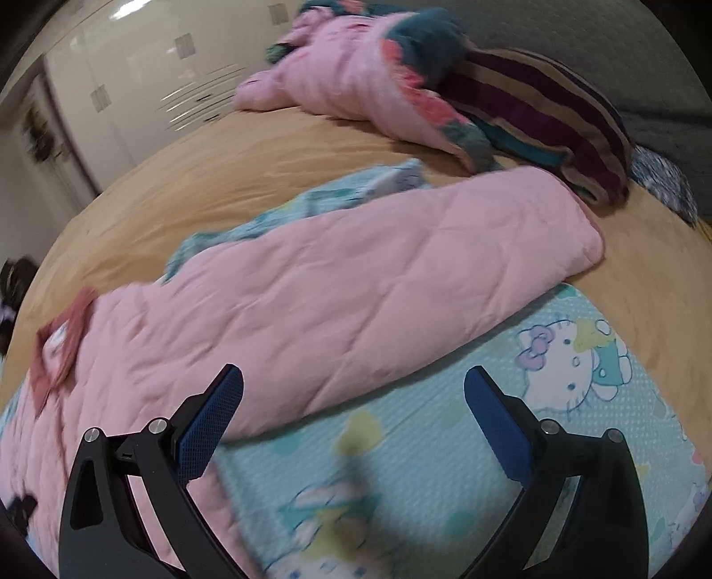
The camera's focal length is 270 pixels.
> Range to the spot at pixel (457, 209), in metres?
That's 0.236 metres.
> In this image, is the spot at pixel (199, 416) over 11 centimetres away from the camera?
No.
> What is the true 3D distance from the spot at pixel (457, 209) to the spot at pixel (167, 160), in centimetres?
About 111.3 centimetres.
